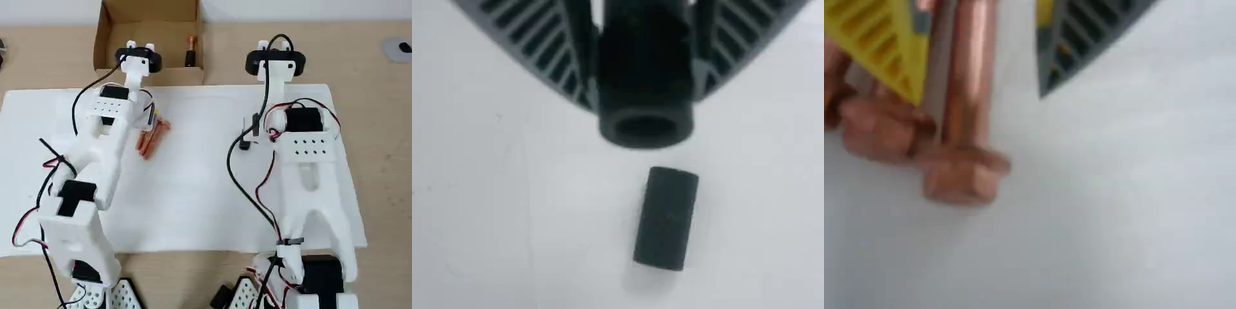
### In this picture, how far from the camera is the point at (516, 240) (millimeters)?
That's 249 millimeters.

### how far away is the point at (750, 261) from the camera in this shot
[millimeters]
The camera is 220 millimeters from the point at (750, 261).

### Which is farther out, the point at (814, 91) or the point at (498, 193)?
The point at (498, 193), by depth.

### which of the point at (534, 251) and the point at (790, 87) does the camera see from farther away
Looks like the point at (534, 251).

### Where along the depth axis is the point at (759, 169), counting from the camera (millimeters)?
Approximately 213 millimeters.

